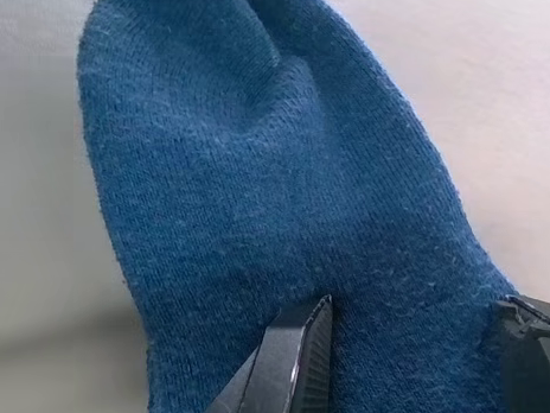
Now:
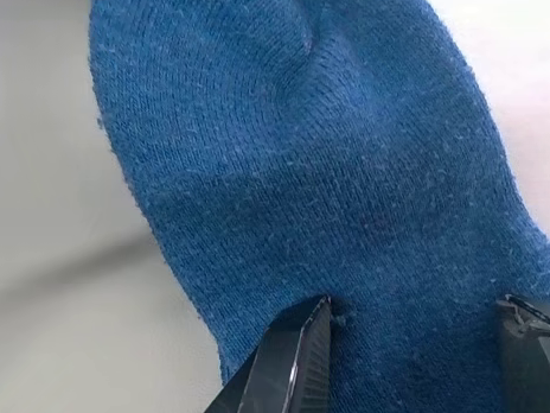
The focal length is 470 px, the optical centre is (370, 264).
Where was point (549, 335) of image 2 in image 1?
on the gripper
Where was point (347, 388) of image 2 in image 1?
moved
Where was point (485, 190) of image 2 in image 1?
moved
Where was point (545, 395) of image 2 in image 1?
on the gripper
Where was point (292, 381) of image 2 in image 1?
on the gripper
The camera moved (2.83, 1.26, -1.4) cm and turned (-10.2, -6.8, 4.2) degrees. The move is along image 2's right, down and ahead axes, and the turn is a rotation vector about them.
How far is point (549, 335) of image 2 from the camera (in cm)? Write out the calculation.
In image 1: it moves with the camera, so can't triangulate
Estimated depth ≈ 7.5 cm
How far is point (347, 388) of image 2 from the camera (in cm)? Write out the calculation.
In image 1: it moved, so can't triangulate
Estimated depth ≈ 9.3 cm
